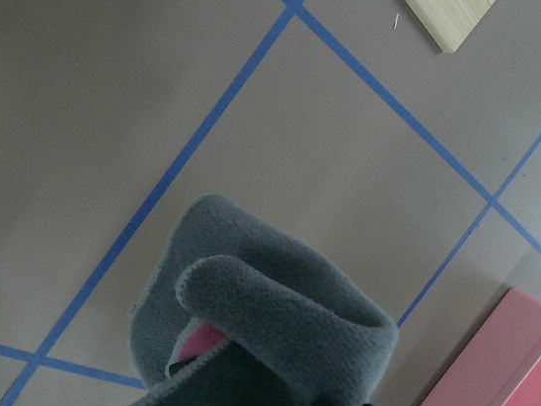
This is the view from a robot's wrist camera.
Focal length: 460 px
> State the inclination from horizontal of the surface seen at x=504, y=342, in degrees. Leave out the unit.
89
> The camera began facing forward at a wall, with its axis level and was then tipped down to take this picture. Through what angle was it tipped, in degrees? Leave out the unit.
57
